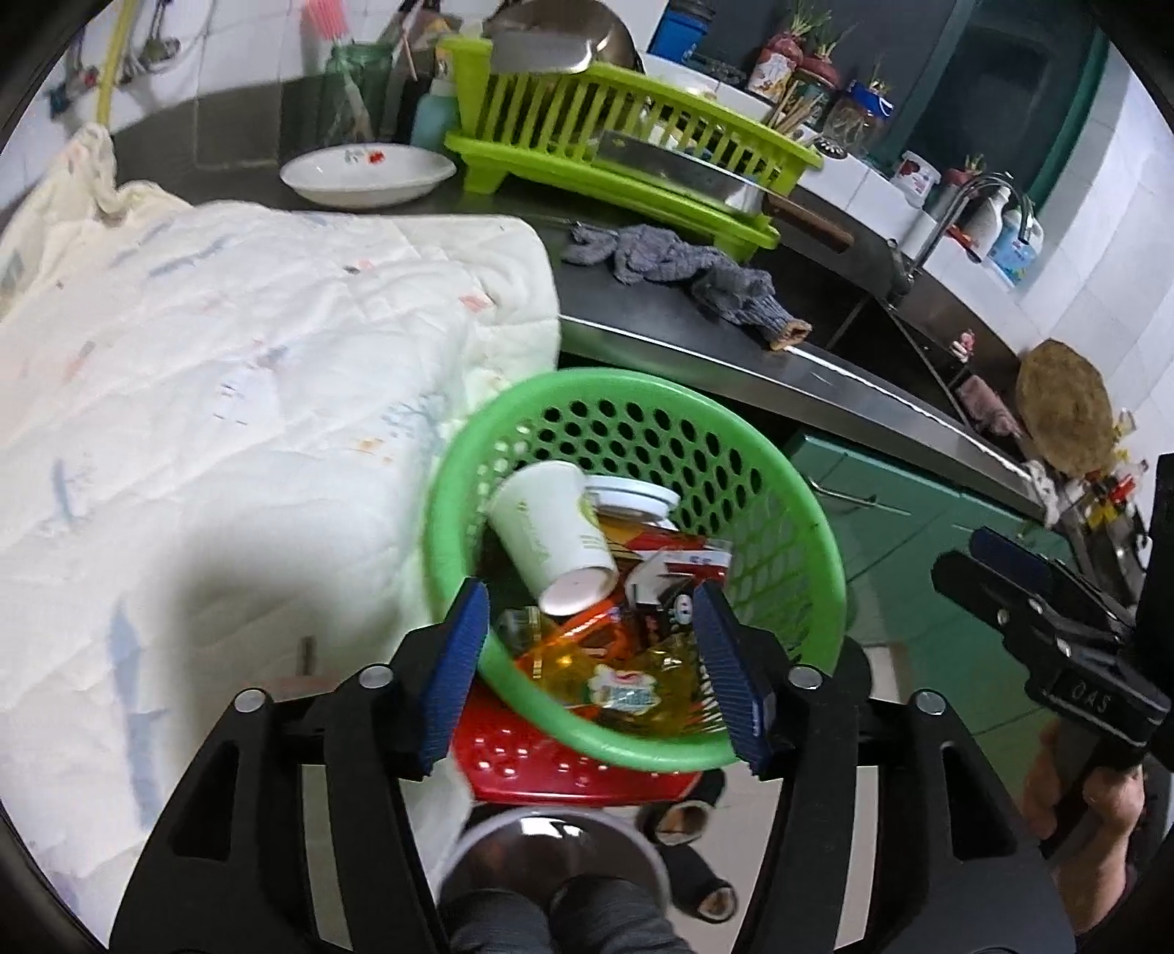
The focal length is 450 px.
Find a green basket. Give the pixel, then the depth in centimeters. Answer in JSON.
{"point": [815, 528], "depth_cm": 30.2}
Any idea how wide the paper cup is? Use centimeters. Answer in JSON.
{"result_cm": 5.9}
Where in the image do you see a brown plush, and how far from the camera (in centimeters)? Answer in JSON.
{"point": null, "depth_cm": null}
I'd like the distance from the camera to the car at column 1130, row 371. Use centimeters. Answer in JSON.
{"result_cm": null}
